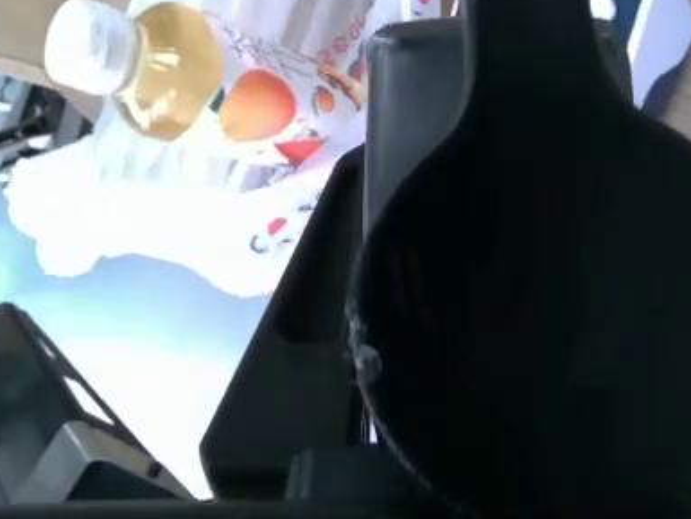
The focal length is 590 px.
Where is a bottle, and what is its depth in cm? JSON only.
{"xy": [212, 88], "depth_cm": 28.2}
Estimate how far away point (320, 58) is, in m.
0.385
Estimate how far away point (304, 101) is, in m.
0.314
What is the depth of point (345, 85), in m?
0.349
